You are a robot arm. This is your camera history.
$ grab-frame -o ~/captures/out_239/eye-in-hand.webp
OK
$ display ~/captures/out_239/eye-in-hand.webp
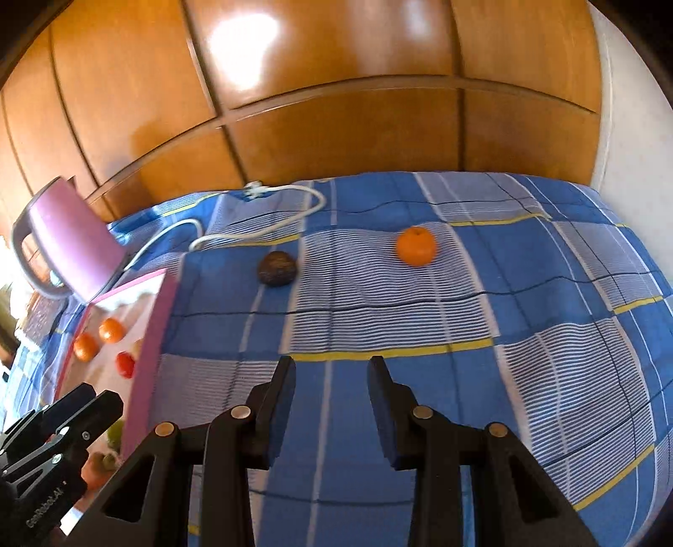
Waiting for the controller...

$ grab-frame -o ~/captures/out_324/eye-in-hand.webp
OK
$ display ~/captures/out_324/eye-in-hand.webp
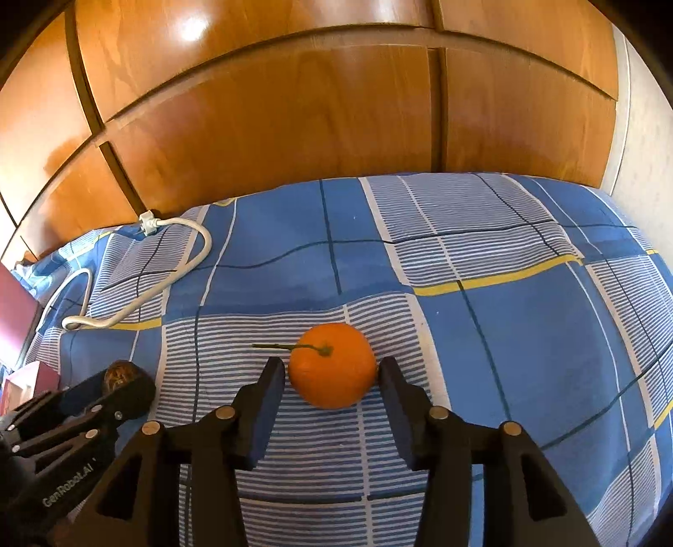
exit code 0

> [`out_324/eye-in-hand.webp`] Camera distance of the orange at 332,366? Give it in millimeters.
100 mm
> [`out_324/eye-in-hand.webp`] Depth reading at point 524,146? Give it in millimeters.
224 mm
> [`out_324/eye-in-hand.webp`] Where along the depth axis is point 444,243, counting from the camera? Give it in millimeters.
171 mm
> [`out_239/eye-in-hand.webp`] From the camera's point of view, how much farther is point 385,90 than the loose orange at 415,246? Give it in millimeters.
71 mm
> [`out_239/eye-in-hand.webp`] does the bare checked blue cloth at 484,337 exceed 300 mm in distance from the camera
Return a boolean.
False
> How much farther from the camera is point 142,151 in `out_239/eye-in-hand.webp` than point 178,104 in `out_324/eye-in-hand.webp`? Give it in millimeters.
170 mm
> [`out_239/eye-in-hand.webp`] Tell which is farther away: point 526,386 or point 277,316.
Point 277,316
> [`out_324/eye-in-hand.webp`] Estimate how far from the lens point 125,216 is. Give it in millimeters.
269 mm
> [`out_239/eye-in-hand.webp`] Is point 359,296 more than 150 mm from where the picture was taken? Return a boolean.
True
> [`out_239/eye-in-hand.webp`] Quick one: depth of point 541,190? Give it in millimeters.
292 mm
